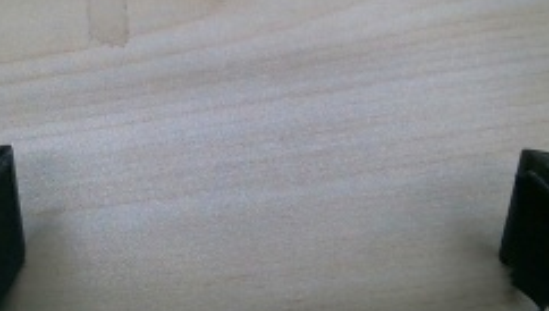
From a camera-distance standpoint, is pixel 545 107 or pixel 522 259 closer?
pixel 522 259

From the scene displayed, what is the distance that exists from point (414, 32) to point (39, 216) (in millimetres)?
95

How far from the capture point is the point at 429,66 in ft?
0.390

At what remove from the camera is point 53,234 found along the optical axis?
0.094m

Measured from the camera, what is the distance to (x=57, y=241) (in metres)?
0.094

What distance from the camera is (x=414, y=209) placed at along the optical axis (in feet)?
0.344

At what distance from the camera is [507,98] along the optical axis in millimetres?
117

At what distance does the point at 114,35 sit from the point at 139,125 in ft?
0.083

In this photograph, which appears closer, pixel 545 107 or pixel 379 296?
pixel 379 296

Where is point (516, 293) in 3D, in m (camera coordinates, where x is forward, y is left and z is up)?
(0.100, -0.046, -0.026)

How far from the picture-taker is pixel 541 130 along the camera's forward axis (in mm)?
115

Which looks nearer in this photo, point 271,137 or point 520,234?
point 520,234

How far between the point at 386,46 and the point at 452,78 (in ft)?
0.054

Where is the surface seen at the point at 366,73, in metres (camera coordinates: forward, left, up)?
(0.116, -0.021, 0.019)

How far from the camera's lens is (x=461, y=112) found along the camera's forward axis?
0.115 meters

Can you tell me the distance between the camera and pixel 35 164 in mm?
99

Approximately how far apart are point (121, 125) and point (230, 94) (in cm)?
2.5

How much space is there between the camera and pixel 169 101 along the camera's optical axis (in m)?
0.108

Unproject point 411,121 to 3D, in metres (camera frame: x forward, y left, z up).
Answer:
(0.113, -0.030, 0.008)

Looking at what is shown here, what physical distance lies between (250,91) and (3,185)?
0.183 ft

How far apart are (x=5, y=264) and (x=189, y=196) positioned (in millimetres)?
36
